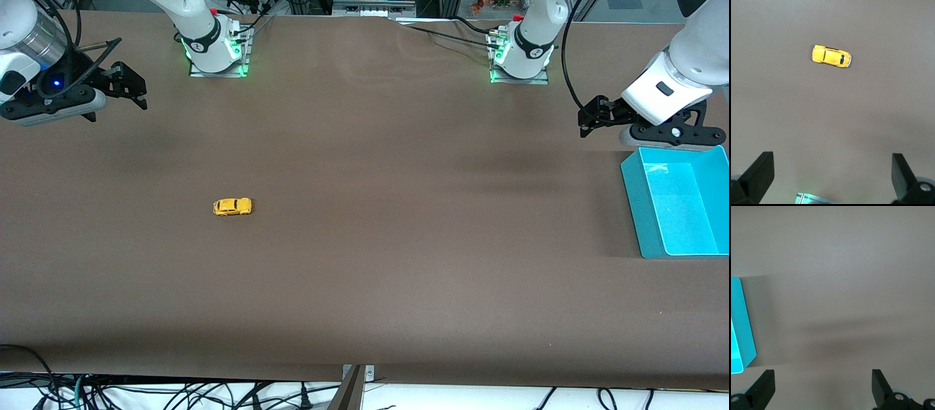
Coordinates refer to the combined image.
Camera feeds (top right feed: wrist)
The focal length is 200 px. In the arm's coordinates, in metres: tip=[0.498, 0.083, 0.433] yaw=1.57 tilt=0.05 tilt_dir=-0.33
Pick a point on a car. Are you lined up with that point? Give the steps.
Car: pixel (831, 56)
Going straight down, the gripper lands at: (845, 79)
Error right in the image ≈ -0.036 m
Error up in the image ≈ 0.068 m
Image right, in the arm's axes = (cos(yaw), sin(yaw)) = (cos(1.57), sin(1.57)) = (0.001, 1.000)
Image up, in the arm's axes = (-sin(yaw), cos(yaw)) = (-1.000, 0.001)
Move = error right × image right + error up × image up = -0.036 × (0.001, 1.000) + 0.068 × (-1.000, 0.001) = (-0.068, -0.036) m
Target = tip + move = (0.498, 0.083) + (-0.068, -0.036) = (0.430, 0.047) m
Distance to move = √((-0.068)² + (-0.036)²) = 0.077 m
Lined up (within 0.02 m)? 0.077 ≥ 0.02, so no
